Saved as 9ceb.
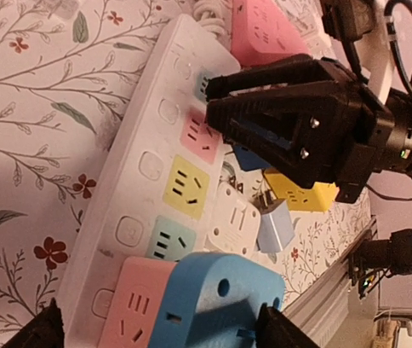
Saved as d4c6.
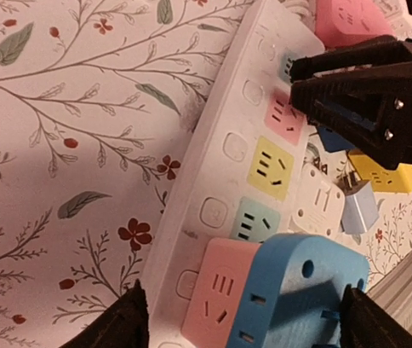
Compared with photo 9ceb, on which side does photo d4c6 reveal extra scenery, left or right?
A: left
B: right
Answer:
A
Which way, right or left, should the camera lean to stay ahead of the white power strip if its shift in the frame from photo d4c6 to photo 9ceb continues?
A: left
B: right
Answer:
A
